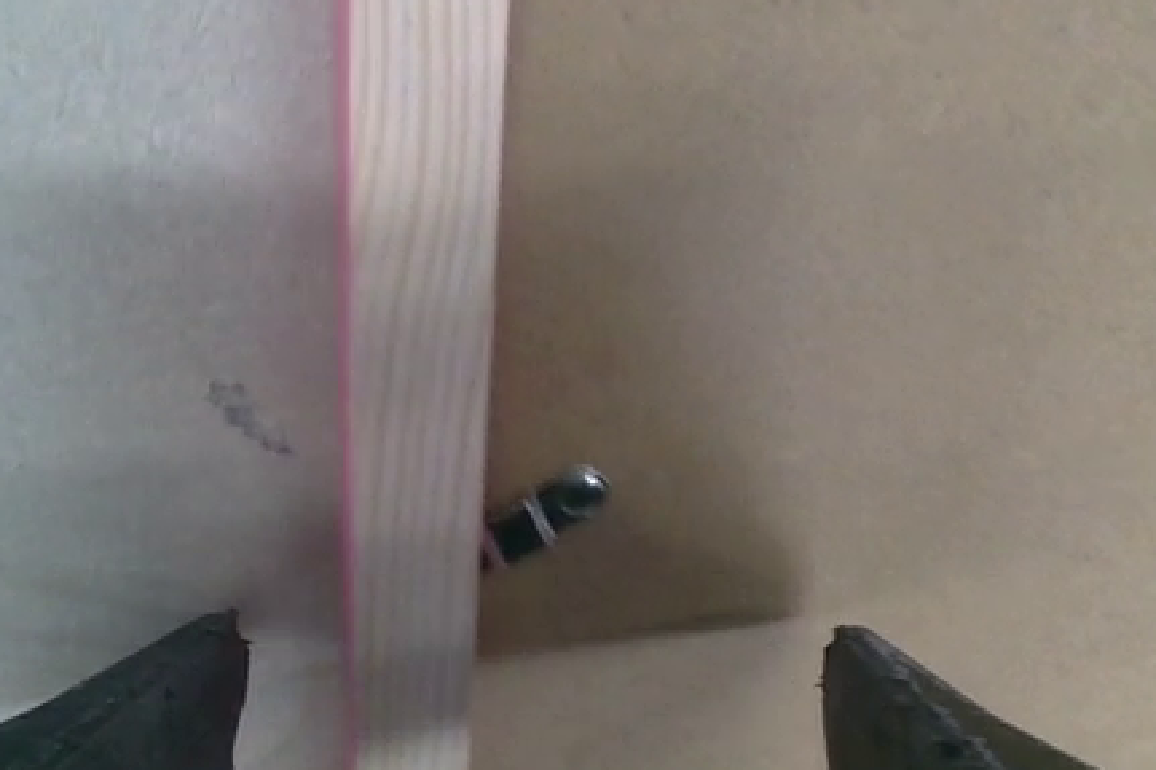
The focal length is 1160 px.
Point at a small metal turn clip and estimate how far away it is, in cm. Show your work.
Pixel: (567, 500)
Edge pixels: (483, 556), (602, 478)
Apparent size = sqrt((602 - 483)^2 + (556 - 478)^2) = 142 px
Physical size: about 1.9 cm
Distance = focal length * physical size / apparent size = 1160 * 1.9 / 142 = 15.5 cm
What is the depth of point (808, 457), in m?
0.164
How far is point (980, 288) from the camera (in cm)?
15.8
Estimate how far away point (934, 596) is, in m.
0.184
